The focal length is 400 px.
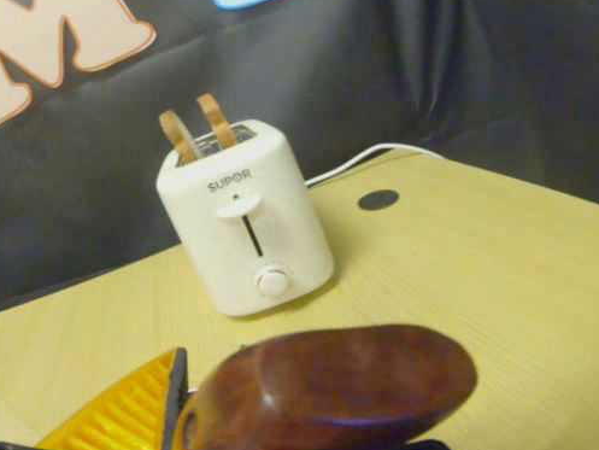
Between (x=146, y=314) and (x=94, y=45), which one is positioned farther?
(x=94, y=45)

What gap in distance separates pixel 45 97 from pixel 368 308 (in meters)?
0.622

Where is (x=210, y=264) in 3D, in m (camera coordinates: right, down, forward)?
(-0.075, 0.039, 0.321)

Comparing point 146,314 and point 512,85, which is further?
point 512,85

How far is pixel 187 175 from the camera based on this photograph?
29.5cm

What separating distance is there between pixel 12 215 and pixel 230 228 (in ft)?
1.767

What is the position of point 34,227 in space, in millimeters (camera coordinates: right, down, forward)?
(-482, 13, 588)

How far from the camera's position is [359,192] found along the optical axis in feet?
1.734

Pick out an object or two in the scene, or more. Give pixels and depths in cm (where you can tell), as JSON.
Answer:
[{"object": "cord", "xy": [394, 145]}, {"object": "spoon", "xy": [326, 407]}, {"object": "toaster", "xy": [247, 229], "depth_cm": 30.4}]

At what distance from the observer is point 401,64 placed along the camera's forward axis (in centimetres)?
61.7

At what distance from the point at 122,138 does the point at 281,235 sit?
16.95 inches

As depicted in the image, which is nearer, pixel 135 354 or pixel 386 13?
pixel 135 354

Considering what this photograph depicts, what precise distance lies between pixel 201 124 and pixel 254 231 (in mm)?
386

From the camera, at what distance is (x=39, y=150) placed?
1.798 feet

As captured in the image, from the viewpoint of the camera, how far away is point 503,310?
26.0 cm

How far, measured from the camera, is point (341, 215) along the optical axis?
48.7 centimetres

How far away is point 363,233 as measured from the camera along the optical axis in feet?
1.418

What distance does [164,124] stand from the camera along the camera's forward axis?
14.06 inches
